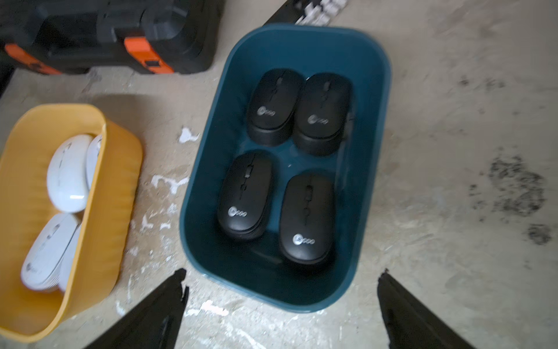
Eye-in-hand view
true width of the dark teal plastic tub near <247, 267>: 16.5 cm.
deeper of the white mice near <66, 178> and the yellow bin near <91, 269>: The white mice.
depth at the white mouse near <91, 149>: 27.6 cm.
the dark teal plastic tub near <247, 267> length estimate: 24.5 cm.
